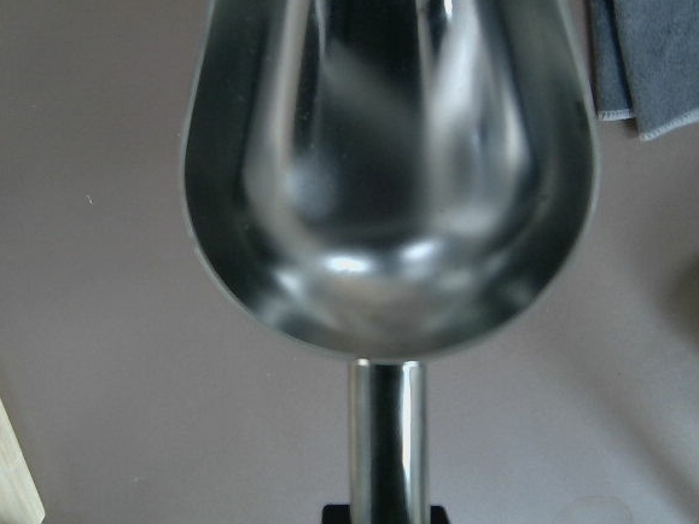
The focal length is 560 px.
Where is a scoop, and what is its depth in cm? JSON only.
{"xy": [389, 156], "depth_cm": 13.3}
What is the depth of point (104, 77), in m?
0.312
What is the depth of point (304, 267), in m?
0.132
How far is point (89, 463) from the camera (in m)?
0.367
